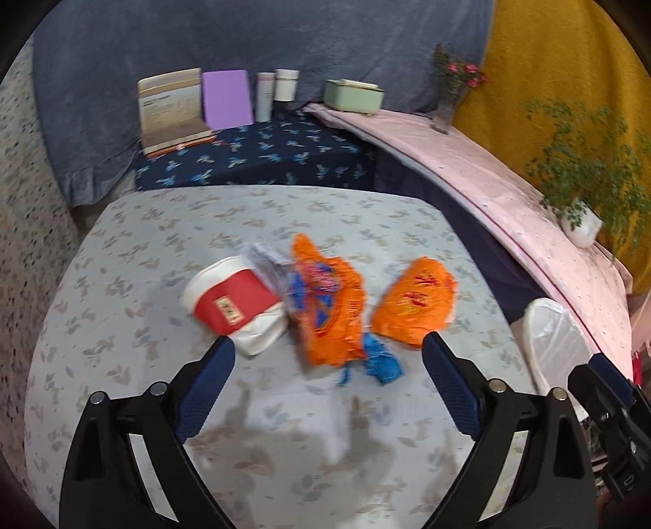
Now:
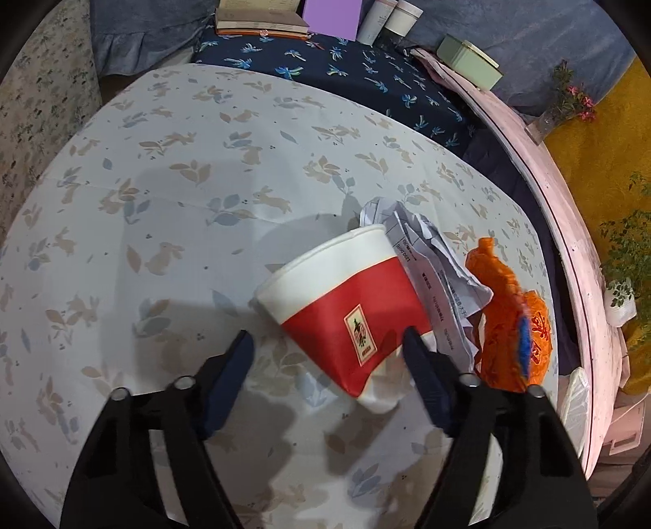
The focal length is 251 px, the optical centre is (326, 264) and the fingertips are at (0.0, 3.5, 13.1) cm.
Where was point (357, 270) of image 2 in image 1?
[221, 280]
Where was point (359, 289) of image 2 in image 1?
[224, 288]
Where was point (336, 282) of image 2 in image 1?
[210, 287]
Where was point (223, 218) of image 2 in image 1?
[169, 283]
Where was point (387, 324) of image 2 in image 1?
[245, 302]
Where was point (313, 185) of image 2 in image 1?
[215, 251]
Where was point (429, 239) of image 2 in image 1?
[263, 253]
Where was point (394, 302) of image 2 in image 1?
[247, 291]
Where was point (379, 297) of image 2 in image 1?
[237, 290]
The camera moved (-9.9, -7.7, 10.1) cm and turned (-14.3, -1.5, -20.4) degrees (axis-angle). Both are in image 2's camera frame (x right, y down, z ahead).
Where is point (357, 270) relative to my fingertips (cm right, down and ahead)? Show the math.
Same point in image 1: (221, 280)
Lens distortion: too large to triangulate
Depth by eye ≈ 11.7 cm
Right of the camera = (x - centre x) * depth / focal length = (357 - 326) * 11.7 / 251 = 1.4 cm
Down from the camera = (y - centre y) * depth / focal length = (270 - 264) * 11.7 / 251 = 0.3 cm
Offset = (right, down, depth) - fingertips = (1.4, 0.3, 11.7) - (0.0, 3.5, 13.1) = (1.4, -3.2, -1.4) cm
Between the fingers? no
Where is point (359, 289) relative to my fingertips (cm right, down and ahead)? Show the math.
Same point in image 1: (224, 288)
Lens distortion: too large to triangulate
Depth by eye ≈ 11.7 cm
Right of the camera = (x - centre x) * depth / focal length = (359 - 326) * 11.7 / 251 = 1.5 cm
Down from the camera = (y - centre y) * depth / focal length = (289 - 264) * 11.7 / 251 = 1.2 cm
Offset = (right, down, depth) - fingertips = (1.5, 1.2, 11.7) - (0.0, 3.5, 13.1) = (1.5, -2.3, -1.4) cm
Between the fingers? no
